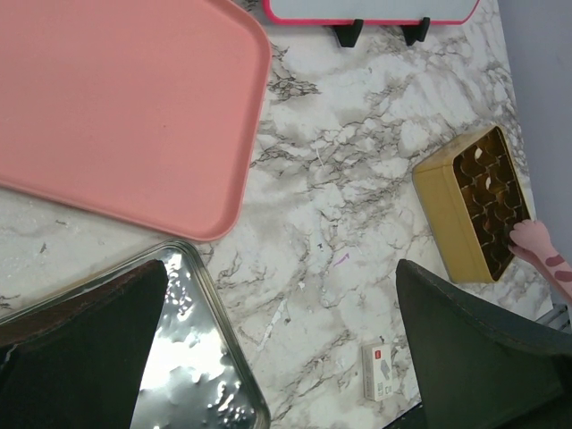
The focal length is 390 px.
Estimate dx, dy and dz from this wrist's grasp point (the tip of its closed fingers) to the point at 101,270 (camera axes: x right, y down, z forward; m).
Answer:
(-0.126, 0.018, 0.123)

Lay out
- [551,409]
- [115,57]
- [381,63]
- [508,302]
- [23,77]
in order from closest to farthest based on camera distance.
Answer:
[551,409]
[23,77]
[115,57]
[381,63]
[508,302]

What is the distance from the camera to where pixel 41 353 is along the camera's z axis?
0.08 meters

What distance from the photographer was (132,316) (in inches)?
4.66

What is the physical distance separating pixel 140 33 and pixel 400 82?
0.35 meters

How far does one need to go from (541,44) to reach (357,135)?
573 millimetres

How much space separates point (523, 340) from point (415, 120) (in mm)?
506

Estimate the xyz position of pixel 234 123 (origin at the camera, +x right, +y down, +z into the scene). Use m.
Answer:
(-0.046, -0.081, 0.351)

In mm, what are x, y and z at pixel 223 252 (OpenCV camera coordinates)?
(-52, 32, 331)

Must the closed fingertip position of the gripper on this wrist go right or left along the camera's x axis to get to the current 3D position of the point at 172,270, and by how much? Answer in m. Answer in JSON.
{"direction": "left", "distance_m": 0.084}

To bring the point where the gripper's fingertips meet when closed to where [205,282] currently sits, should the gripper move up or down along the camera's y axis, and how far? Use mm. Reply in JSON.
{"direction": "down", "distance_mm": 34}

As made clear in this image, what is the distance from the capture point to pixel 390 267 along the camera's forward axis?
460 mm

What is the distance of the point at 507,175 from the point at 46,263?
590mm

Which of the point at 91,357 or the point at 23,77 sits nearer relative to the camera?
the point at 91,357

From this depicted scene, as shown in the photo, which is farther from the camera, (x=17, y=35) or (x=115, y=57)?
(x=115, y=57)

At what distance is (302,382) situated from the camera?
1.182ft

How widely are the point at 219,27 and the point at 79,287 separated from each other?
0.25 m

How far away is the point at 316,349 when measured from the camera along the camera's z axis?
0.38m

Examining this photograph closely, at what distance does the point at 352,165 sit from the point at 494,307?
357mm

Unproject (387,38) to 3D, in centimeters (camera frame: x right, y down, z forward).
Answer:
(13.8, -23.7, 51.9)

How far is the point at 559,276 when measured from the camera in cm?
45.2

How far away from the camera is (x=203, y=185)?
0.33 metres

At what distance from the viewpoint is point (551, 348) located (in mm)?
63

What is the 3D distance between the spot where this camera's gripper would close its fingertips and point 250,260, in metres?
0.20

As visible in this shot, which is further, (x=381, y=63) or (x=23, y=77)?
(x=381, y=63)

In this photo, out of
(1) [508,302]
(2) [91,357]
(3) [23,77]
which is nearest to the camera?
(2) [91,357]

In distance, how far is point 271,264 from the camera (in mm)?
358
